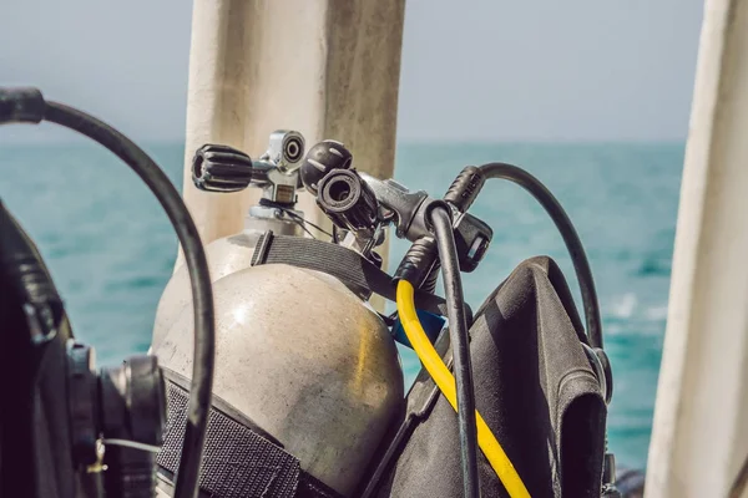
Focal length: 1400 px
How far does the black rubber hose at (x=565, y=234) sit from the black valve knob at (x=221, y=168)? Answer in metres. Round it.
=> I get 0.3 m.
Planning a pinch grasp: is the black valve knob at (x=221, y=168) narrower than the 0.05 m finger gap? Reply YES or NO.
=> YES
